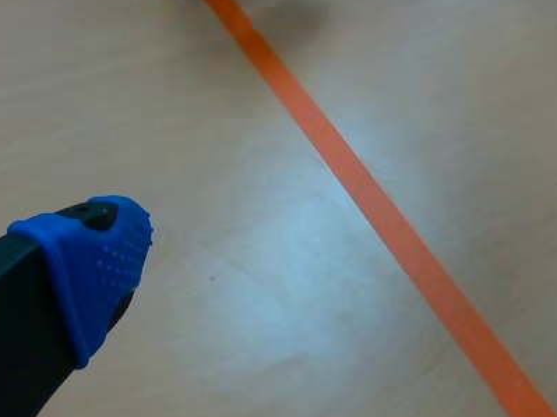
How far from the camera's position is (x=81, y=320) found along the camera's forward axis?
0.10 m

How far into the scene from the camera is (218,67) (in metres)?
0.38

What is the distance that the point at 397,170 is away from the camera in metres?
0.33

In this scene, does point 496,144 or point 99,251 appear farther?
point 496,144

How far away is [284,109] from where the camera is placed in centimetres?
35.4

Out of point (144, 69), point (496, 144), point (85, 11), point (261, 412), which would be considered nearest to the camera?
point (261, 412)

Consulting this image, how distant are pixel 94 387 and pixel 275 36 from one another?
26.1 centimetres

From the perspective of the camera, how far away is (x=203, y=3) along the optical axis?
0.41m

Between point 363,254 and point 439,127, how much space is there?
0.11 metres

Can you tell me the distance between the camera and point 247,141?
1.109 feet

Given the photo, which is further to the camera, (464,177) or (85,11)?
(85,11)

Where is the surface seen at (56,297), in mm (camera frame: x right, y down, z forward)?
(-35, 14, 91)

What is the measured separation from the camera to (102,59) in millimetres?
377

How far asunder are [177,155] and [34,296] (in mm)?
250

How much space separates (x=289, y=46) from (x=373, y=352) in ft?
0.75

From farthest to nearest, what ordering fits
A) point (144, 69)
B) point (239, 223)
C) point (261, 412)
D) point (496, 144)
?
point (144, 69)
point (496, 144)
point (239, 223)
point (261, 412)

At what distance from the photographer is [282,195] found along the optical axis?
1.036ft

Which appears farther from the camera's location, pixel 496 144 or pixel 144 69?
pixel 144 69

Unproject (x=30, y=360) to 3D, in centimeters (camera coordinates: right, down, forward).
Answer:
(-3.7, 2.3, 8.6)

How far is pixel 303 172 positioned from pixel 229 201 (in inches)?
1.87

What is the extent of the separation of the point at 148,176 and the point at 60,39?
5.49 inches

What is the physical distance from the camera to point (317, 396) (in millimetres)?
252

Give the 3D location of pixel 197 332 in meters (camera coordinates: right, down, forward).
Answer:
(-0.038, 0.060, 0.269)
